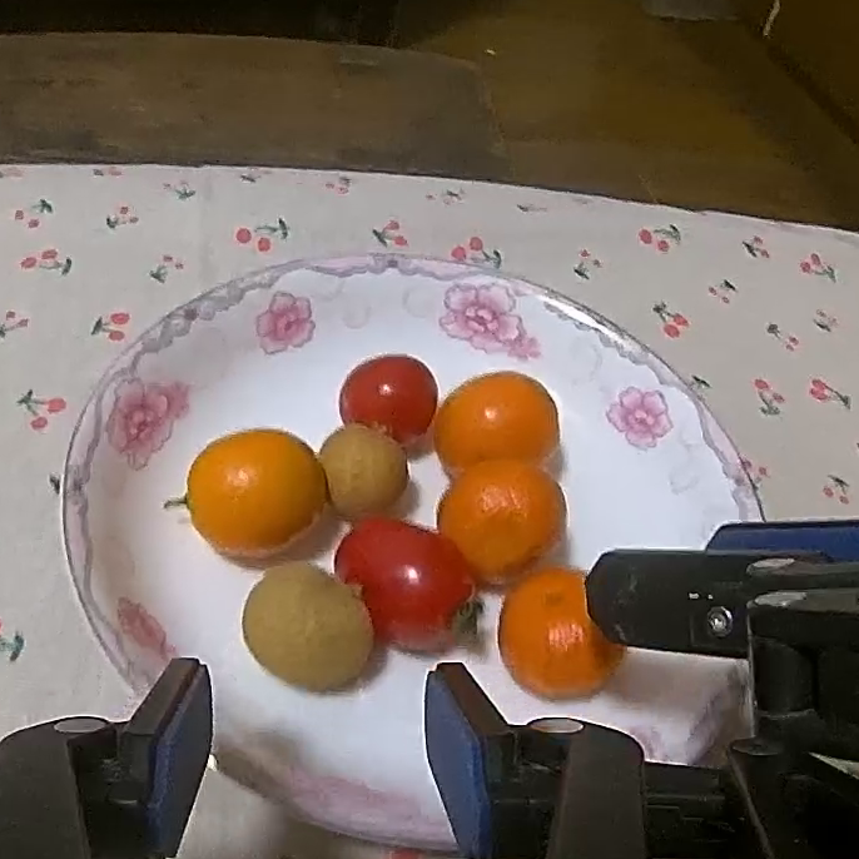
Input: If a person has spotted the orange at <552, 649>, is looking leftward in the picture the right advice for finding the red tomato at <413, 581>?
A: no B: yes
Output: B: yes
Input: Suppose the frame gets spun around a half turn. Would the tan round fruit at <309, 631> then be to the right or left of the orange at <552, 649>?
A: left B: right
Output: B: right
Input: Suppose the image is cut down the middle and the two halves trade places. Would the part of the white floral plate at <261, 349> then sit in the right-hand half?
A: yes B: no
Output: A: yes
